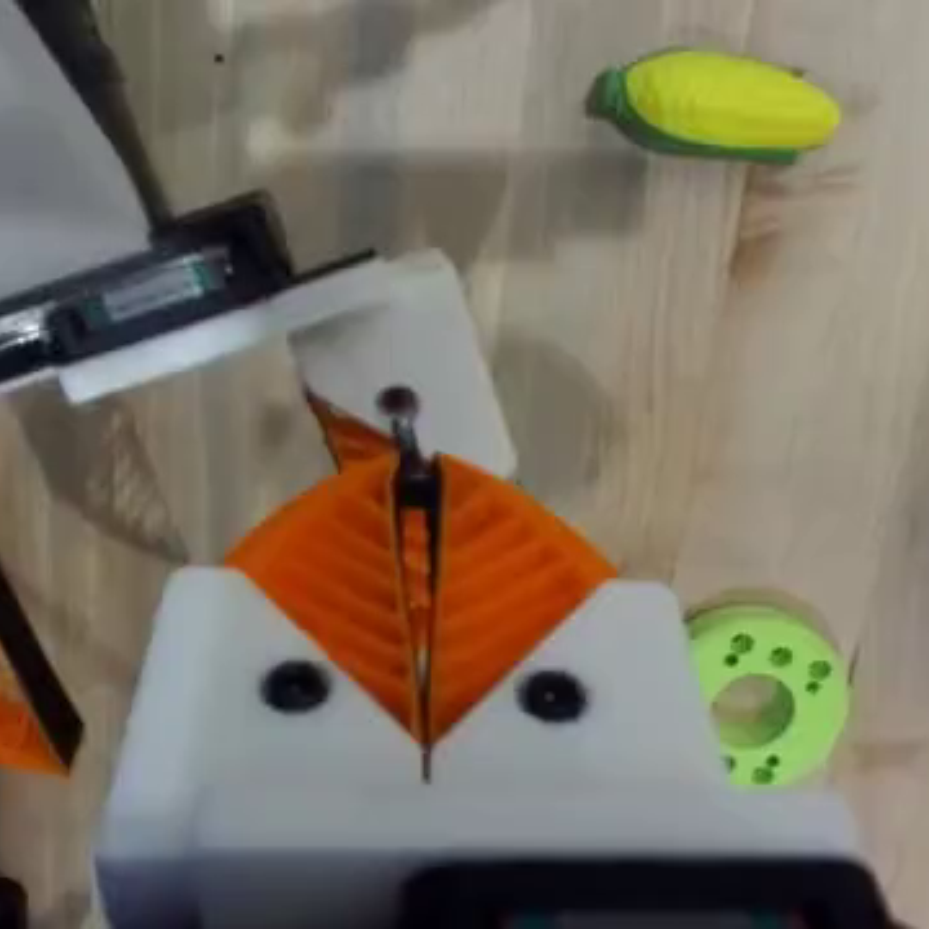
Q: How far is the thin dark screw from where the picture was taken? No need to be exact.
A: Approximately 21cm.
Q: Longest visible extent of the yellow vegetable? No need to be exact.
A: Estimated 9cm.
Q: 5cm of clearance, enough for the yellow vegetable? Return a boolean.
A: True
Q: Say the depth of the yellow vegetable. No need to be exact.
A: Roughly 34cm from the viewpoint.
